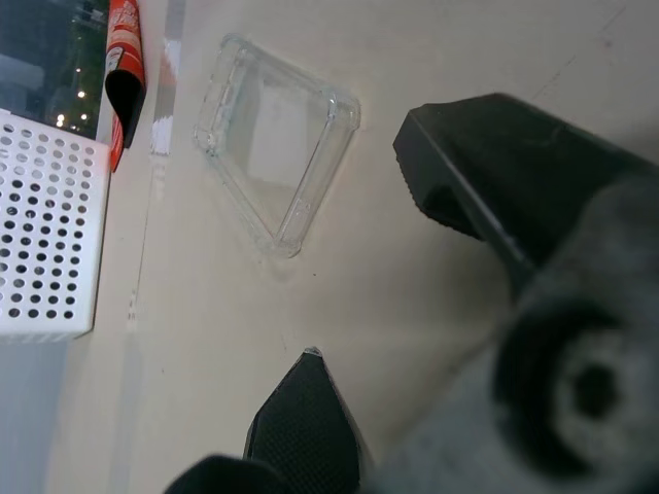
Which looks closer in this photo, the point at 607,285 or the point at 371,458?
the point at 607,285

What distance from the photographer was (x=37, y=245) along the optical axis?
15.67 inches

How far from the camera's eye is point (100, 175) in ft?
1.444

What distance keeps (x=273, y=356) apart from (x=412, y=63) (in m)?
0.099

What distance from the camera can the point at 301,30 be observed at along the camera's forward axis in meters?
0.148

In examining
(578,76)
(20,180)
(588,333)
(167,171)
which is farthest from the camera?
(20,180)

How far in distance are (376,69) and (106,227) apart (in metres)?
0.390

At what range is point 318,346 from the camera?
11.8 cm

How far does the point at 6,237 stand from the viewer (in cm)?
38.5

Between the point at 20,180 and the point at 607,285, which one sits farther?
the point at 20,180

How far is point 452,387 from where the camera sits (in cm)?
8.4

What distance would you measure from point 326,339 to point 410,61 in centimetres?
7.8

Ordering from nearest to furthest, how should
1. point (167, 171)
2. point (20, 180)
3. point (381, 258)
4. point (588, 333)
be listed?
point (588, 333) < point (381, 258) < point (167, 171) < point (20, 180)

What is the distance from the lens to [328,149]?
0.125m

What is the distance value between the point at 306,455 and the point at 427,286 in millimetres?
43

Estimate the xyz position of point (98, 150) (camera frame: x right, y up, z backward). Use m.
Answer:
(-0.254, 0.108, -0.441)

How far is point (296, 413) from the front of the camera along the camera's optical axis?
0.279ft

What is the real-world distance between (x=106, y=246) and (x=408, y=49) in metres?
0.392

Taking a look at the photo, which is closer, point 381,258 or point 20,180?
point 381,258

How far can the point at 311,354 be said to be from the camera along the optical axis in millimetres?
95

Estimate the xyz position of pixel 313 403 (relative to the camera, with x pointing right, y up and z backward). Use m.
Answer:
(-0.004, -0.033, -0.086)

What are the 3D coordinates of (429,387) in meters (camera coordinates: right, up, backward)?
(0.022, -0.030, -0.089)

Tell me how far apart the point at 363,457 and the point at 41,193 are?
1.489 feet
